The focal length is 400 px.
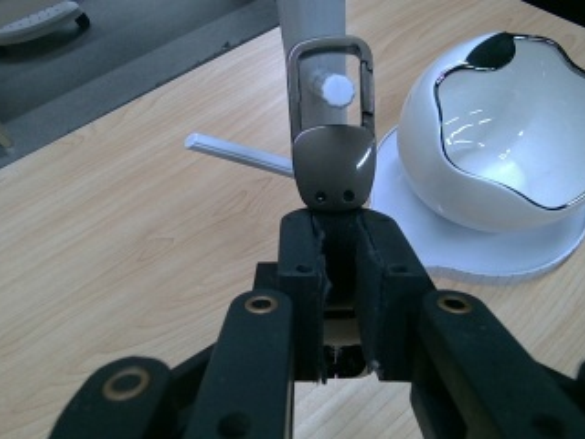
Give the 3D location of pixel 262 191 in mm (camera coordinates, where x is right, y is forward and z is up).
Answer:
(-26, 345, 24)

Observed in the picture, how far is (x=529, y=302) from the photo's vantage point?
0.892 ft

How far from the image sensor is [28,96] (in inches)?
56.71

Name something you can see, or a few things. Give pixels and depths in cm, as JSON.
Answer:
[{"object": "thin white peg", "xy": [236, 152], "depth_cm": 16.0}, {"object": "metal clip", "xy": [331, 156], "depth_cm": 11.6}]

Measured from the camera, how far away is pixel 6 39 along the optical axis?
150.6 cm

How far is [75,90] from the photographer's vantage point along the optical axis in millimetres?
1432

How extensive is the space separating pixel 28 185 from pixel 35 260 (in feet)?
0.293

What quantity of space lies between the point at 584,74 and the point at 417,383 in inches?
11.04

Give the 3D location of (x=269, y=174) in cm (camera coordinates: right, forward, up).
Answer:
(-2.0, 35.5, 4.0)

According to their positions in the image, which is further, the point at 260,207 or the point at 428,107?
the point at 260,207

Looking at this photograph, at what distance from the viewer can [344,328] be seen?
10.9cm

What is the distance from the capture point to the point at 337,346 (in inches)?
4.26

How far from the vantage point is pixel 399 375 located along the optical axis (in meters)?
0.083

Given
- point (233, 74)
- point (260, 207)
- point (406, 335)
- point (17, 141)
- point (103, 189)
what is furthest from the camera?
point (17, 141)

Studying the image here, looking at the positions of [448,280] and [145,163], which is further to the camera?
[145,163]

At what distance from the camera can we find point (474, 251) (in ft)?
0.925

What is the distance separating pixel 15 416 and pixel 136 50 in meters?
1.552

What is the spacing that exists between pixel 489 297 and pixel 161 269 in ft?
0.800
